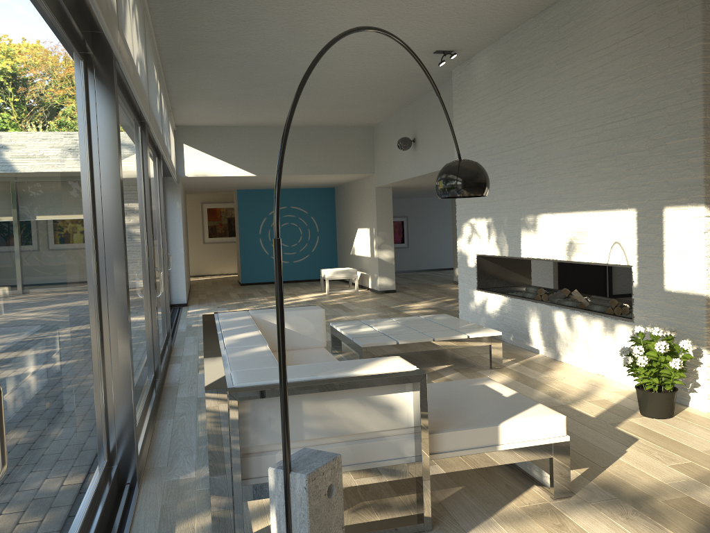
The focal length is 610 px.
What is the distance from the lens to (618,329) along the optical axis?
4.58 meters

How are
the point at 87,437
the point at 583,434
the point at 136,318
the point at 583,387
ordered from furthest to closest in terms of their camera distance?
the point at 583,387, the point at 136,318, the point at 583,434, the point at 87,437

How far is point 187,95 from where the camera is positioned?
8084 millimetres

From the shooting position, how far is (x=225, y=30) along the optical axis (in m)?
5.54

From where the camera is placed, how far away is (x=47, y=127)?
2.12 m

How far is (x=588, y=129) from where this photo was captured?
4.82 meters

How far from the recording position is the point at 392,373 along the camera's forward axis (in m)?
2.47

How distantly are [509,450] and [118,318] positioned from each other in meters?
1.92

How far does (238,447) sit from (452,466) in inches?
35.7

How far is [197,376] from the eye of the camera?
5.31 m

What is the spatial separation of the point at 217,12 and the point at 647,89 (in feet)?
11.1

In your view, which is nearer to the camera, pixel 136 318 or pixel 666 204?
pixel 136 318

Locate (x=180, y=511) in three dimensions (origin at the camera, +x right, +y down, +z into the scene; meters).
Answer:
(-0.78, 1.12, 2.74)

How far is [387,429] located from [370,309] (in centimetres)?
673

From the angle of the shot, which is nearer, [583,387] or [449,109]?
[583,387]

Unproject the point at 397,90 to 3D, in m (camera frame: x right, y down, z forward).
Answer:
(0.57, -2.26, 8.28)

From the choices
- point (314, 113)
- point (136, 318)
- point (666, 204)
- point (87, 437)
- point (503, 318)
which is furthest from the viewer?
point (314, 113)

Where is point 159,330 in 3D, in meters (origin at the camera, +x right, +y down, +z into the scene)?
(-1.81, 0.67, 5.69)

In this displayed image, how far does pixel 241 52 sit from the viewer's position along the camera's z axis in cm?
625

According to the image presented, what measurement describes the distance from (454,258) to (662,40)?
28.8 ft

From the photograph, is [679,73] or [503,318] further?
[503,318]

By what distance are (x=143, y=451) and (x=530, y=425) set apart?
2088 millimetres

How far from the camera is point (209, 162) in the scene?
1050 centimetres
